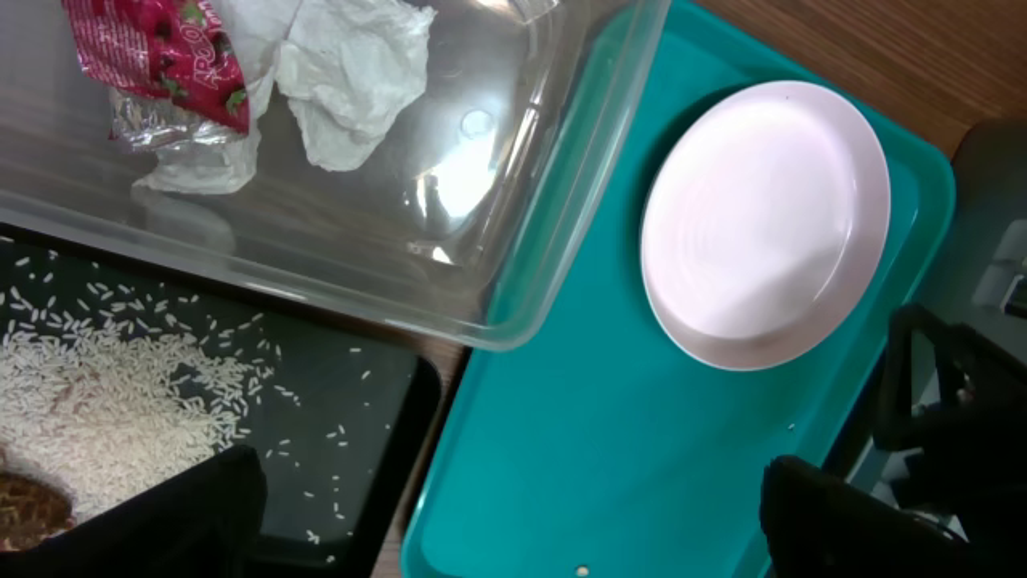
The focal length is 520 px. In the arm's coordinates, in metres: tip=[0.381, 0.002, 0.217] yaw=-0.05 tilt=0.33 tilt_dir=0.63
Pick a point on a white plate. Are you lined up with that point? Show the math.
White plate: pixel (764, 227)
Going straight down, the gripper lands at: (414, 257)
Gap right in the image ≈ 0.235 m
Gap up in the image ≈ 0.012 m
Image right, in the arm's axes = (cos(yaw), sin(yaw)) = (cos(-0.05), sin(-0.05)) = (0.999, -0.050)
Image up, in the arm's axes = (-sin(yaw), cos(yaw)) = (0.050, 0.999)
Move = gap right × image right + gap up × image up = 0.235 × (0.999, -0.050) + 0.012 × (0.050, 0.999) = (0.235, 0.000) m
Target = tip + move = (0.381, 0.002) + (0.235, 0.000) = (0.616, 0.002) m
Length of the move = √(0.235² + 0.000²) = 0.235 m
Lined up (within 0.02 m)? 0.235 ≥ 0.02, so no
